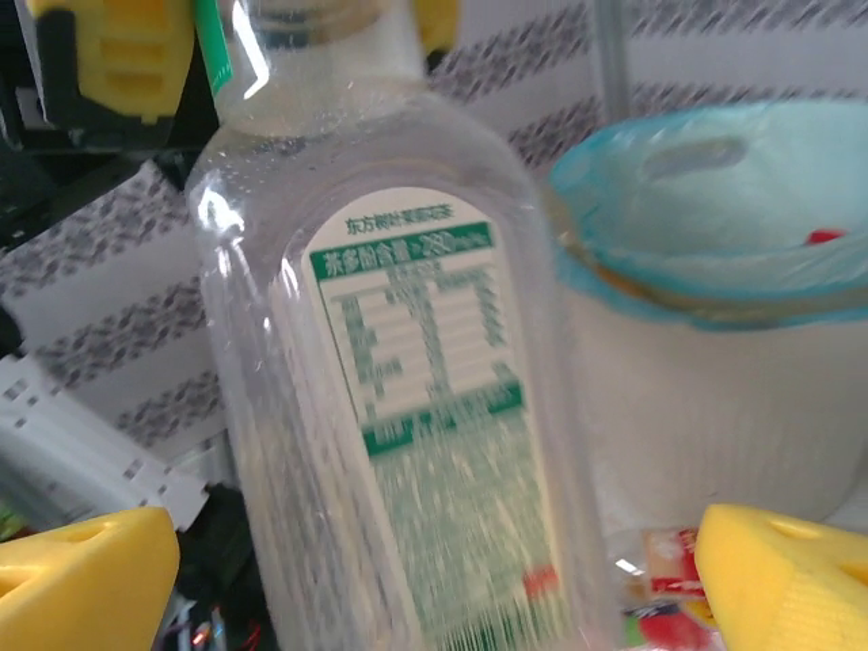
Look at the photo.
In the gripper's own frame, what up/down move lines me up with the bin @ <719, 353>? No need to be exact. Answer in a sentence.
In the end effector's frame, the vertical correction needed to align with the bin @ <719, 353> is 85 millimetres down.
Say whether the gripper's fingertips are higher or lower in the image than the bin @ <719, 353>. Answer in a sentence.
The gripper's fingertips are lower in the image.
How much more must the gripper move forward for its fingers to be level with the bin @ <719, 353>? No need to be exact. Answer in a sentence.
Projected onto the approach axis, the distance from the fingertips to the bin @ <719, 353> comes to 225 millimetres.
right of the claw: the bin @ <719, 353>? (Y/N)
Y.
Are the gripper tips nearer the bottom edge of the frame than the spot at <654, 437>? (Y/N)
Y.
